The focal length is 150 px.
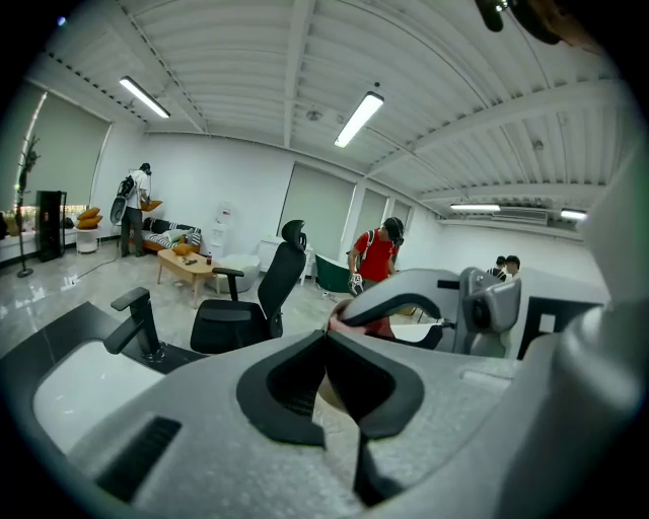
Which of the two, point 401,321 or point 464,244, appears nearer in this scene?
point 401,321

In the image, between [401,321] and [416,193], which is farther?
[416,193]

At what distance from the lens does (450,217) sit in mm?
3952

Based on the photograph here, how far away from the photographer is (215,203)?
2.732 m

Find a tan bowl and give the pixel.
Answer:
(332, 396)

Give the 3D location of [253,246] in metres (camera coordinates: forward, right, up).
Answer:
(3.103, -1.536, 0.163)

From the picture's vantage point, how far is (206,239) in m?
2.785

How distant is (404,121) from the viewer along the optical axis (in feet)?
5.040

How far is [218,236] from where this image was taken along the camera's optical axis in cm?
260.0

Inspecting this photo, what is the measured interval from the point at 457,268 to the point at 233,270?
5.108m

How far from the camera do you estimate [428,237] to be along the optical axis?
13.888 ft

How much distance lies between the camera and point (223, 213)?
102.73 inches

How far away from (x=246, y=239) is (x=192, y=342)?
2.726m

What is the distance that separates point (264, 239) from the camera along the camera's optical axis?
2.733 m

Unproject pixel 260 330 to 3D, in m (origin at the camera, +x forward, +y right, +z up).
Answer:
(0.909, -0.428, -0.508)

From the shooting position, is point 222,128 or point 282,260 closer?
point 282,260

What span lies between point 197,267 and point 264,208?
1.965 m

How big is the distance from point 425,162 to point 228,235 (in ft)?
12.846
